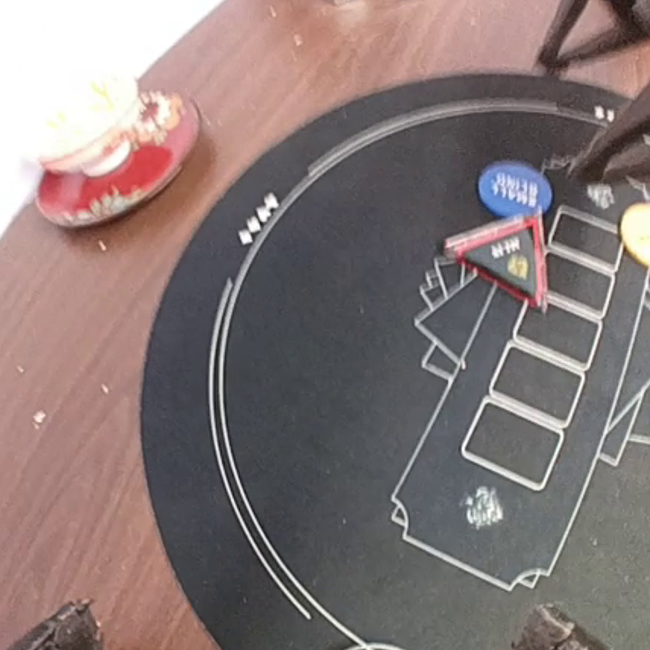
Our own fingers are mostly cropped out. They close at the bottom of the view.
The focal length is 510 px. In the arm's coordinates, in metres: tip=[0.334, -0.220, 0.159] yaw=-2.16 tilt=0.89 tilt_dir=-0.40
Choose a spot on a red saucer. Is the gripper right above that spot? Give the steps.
Red saucer: at (73, 201)
Spot straight below the gripper: (377, 618)
Gap right in the picture ≈ -0.229 m
Gap up in the picture ≈ 0.304 m
Picture right, in the arm's axes = (cos(yaw), sin(yaw)) = (cos(-2.16), sin(-2.16)) = (-0.556, -0.831)
Picture up, in the arm's axes = (-sin(yaw), cos(yaw)) = (0.831, -0.556)
Move = gap right * picture right + gap up * picture up = -0.229 * (-0.556, -0.831) + 0.304 * (0.831, -0.556) = (0.380, 0.021) m
Goal = tip + move = (0.334, -0.220) + (0.380, 0.021) = (0.714, -0.199) m
Length of the move = sqrt(0.380^2 + 0.021^2) = 0.381 m
Lined up (within 0.02 m)? 0.381 >= 0.02, so no
